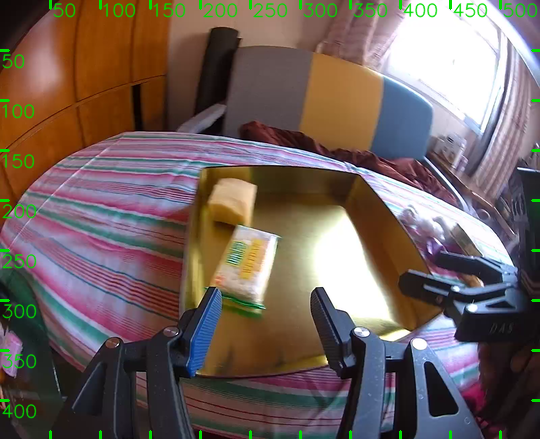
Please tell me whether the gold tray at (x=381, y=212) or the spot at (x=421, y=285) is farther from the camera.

The gold tray at (x=381, y=212)

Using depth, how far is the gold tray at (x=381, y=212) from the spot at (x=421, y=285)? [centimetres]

20.8 cm

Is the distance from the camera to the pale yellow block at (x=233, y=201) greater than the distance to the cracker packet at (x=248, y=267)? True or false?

True

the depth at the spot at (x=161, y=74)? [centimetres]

86.0 cm

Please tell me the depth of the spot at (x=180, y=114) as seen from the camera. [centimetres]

111.3 cm

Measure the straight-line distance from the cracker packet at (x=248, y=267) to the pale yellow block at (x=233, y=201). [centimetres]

9.7 cm

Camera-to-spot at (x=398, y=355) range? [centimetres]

6.2 cm

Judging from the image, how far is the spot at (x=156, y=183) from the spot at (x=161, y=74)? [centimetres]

111.9 cm

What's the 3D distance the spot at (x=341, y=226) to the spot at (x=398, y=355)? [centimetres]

26.5 cm

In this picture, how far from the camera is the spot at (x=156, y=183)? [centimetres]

33.4 cm

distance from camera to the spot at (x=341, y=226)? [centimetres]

31.1 cm

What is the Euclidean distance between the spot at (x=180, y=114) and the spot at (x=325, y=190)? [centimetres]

124.1 cm

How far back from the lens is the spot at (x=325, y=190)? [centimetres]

35.4 cm

